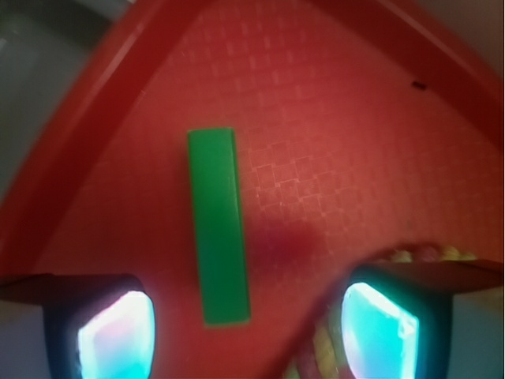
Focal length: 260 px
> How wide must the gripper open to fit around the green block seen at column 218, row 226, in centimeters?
around 1.5 cm
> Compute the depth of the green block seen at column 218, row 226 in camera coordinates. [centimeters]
around 7.8 cm
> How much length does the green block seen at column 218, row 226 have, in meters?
around 0.058 m
